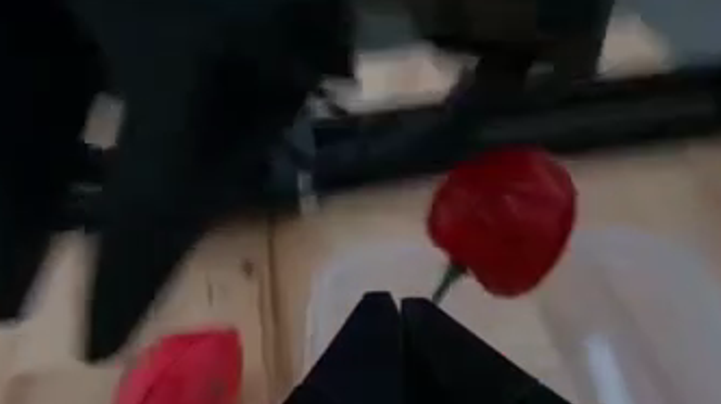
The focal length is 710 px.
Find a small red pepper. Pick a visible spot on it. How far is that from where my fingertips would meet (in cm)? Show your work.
Where the fingertips would meet: pixel (398, 334), depth ≈ 11.0 cm
Small red pepper: pixel (181, 385), depth ≈ 29.9 cm
Forward = object depth - fingertip depth = 29.9 - 11.0 = 18.9 cm
Right of the fingertips ≈ -7.5 cm
Down from the fingertips ≈ 5.5 cm
Straight-line distance = sqrt(forward^2 + right^2 + down^2) = sqrt(18.9^2 + (-7.5)^2 + 5.5^2) = 21.1 cm
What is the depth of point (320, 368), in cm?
8.0
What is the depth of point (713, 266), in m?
0.37
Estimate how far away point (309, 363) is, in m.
0.35
